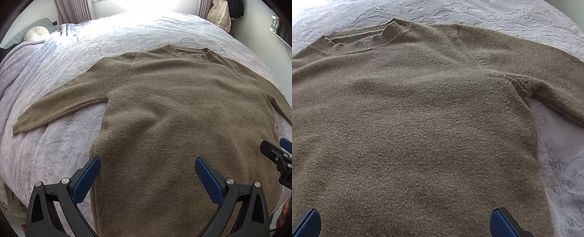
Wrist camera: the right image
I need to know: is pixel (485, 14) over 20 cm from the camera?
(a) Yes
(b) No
a
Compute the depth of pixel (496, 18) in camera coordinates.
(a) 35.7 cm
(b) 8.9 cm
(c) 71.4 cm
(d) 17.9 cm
a
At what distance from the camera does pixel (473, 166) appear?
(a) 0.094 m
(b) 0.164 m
b
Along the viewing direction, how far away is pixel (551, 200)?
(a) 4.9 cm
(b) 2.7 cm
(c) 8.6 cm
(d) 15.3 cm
d
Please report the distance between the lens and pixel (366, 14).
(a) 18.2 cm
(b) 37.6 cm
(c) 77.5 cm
b
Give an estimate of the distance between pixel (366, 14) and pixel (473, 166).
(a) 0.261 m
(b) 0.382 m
b
